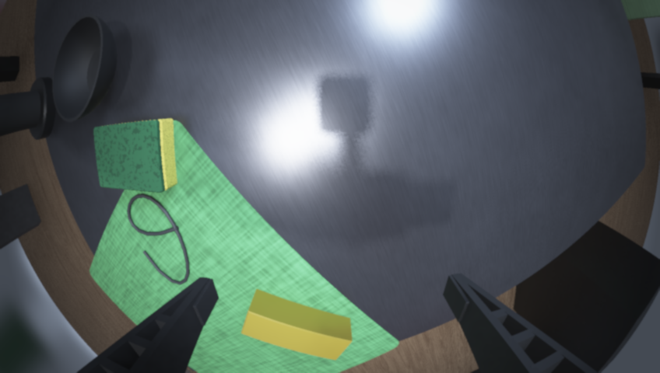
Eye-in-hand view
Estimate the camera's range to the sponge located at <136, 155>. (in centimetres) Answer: 15.4 cm.
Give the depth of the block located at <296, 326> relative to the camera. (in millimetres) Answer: 195 mm.
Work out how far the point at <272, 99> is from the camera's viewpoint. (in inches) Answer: 6.7 in.
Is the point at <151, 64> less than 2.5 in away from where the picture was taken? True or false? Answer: False.
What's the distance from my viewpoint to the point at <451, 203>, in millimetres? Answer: 196 mm.
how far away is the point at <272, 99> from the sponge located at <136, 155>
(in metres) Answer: 0.125 m.
